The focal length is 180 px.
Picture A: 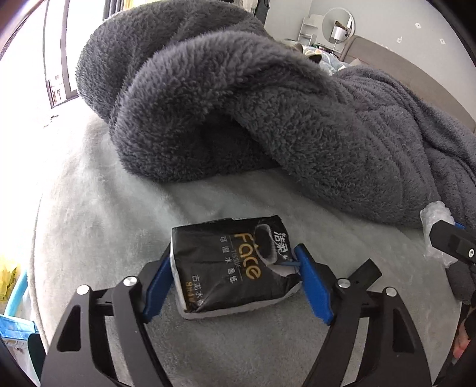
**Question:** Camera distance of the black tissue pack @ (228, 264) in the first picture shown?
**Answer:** 93 millimeters

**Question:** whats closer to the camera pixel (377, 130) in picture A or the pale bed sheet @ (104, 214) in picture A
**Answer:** the pale bed sheet @ (104, 214) in picture A

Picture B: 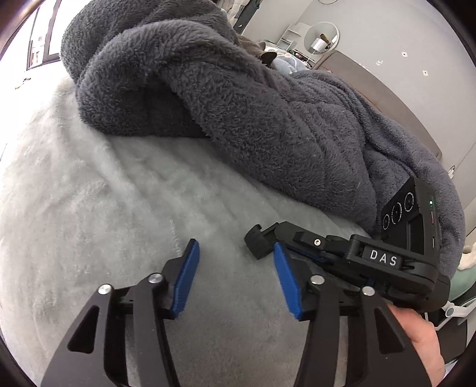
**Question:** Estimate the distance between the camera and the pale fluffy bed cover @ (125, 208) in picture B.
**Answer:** 108 millimeters

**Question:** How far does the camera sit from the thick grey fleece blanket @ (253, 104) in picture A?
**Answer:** 90 millimeters

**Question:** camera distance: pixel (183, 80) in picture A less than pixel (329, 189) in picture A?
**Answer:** yes

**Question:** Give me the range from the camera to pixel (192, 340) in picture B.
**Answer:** 76 millimeters

